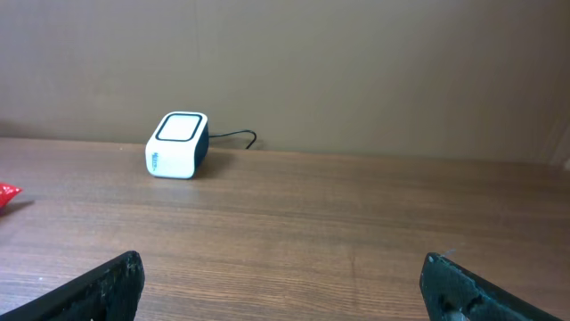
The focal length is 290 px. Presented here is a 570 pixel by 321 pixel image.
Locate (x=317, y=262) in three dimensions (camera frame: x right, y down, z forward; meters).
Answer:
(0.042, 0.123, 0.346)

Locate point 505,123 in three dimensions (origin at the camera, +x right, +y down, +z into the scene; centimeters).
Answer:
(44.7, -7.2, 57.3)

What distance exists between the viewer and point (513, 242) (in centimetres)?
38.5

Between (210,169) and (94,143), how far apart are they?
12.38 inches

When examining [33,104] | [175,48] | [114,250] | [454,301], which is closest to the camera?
[454,301]

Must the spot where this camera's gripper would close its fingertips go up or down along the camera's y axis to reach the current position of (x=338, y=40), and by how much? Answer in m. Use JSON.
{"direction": "up", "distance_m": 0.255}

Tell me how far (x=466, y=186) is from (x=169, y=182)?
52.7 cm

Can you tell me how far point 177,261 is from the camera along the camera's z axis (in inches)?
13.40

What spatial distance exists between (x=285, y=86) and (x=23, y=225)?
0.472 metres

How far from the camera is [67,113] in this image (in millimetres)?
651

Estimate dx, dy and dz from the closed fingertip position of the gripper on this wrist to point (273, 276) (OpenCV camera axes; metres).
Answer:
(-0.009, 0.097, 0.230)

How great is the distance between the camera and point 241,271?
330 mm

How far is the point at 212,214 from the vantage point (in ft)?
1.394

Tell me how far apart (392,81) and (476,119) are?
191mm

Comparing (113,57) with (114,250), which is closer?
(114,250)

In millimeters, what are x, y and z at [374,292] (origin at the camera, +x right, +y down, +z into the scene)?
(99, 143, 308)

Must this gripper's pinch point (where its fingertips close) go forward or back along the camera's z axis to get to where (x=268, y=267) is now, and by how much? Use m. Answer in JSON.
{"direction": "forward", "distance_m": 0.242}

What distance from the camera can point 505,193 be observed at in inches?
19.55

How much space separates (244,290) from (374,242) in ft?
0.588

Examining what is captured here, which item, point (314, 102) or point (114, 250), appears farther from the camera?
point (314, 102)

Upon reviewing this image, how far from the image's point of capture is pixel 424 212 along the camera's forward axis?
44.1 cm

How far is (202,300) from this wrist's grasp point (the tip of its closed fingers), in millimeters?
242

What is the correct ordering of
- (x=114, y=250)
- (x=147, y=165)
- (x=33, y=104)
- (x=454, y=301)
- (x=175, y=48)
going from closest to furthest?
1. (x=454, y=301)
2. (x=114, y=250)
3. (x=147, y=165)
4. (x=175, y=48)
5. (x=33, y=104)

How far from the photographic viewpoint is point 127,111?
2.083 feet

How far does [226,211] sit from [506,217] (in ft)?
1.392

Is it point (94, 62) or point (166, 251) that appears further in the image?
point (94, 62)

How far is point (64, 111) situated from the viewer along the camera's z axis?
2.127ft
